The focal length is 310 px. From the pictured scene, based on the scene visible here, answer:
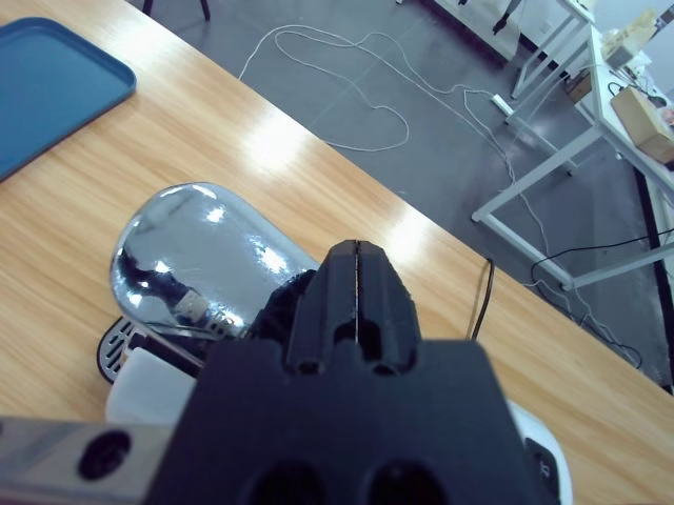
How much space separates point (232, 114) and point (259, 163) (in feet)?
0.292

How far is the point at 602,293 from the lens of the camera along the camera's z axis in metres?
2.002

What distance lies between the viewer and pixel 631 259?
1.586m

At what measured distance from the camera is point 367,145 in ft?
5.514

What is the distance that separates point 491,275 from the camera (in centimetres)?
49.7

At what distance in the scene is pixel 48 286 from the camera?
27.3 centimetres

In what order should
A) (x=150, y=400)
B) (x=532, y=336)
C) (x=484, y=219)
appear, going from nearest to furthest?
(x=150, y=400) < (x=532, y=336) < (x=484, y=219)

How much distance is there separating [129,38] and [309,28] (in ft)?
6.247

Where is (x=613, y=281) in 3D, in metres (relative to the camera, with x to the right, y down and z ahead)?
(1.835, 0.094, 2.120)

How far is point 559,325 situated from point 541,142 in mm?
2657

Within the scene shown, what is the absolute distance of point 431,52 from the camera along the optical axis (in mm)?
2473

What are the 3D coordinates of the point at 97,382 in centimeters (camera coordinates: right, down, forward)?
(-20.9, 9.7, 26.0)

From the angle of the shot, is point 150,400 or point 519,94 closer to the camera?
point 150,400

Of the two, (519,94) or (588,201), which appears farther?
(519,94)

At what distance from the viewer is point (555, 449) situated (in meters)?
0.148

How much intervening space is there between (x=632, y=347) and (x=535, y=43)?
3.305 m

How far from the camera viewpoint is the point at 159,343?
0.351ft

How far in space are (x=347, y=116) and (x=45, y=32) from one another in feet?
4.928

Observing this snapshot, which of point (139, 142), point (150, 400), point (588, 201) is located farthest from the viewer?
point (588, 201)

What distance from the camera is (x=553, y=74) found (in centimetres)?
226.1

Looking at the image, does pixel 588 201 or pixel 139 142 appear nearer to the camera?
pixel 139 142

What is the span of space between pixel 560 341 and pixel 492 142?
2136 millimetres

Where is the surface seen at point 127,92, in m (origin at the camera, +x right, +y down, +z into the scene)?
(-0.264, -0.213, 0.374)
